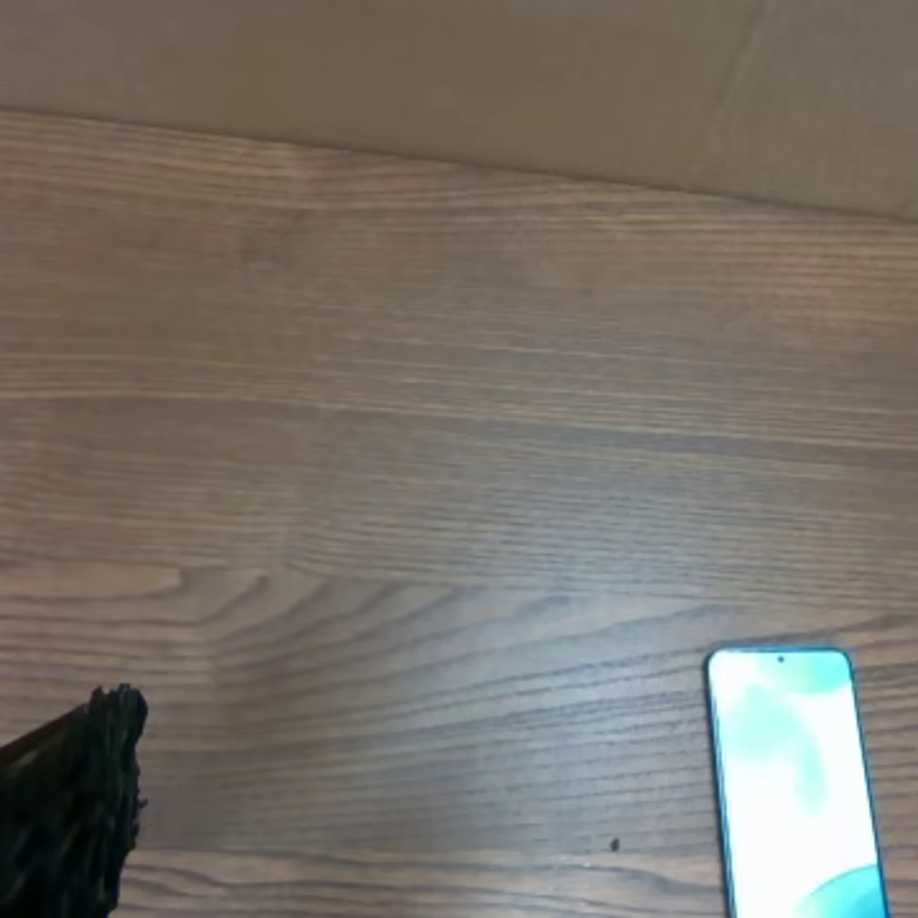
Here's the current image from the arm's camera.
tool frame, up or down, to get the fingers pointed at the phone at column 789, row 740 Move the gripper down.
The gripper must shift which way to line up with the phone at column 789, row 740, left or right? The answer is right.
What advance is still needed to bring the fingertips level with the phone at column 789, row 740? Roughly 23.1 centimeters.
